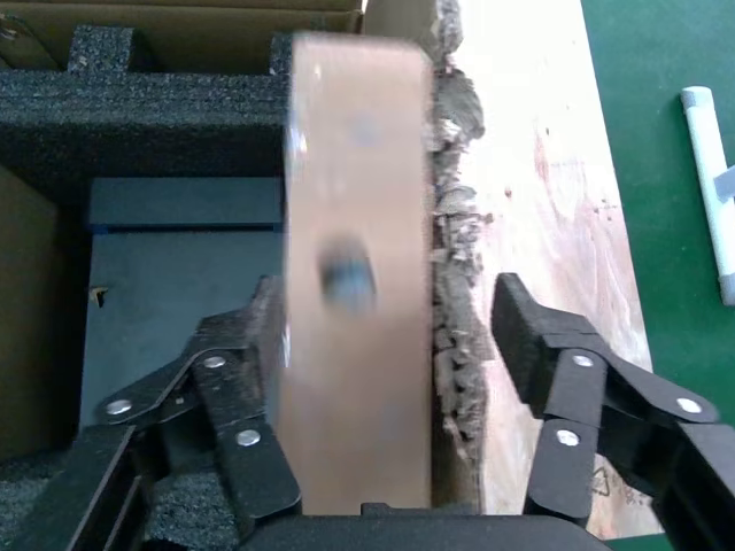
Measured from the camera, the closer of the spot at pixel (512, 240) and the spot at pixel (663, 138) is the spot at pixel (512, 240).
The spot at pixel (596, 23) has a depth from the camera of 120.4 cm.
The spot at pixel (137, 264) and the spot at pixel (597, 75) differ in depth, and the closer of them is the spot at pixel (137, 264).
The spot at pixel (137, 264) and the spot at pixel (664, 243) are 112.9 cm apart.
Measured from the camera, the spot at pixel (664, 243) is 113.9 cm away.
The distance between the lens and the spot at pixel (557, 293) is 99.3 cm.
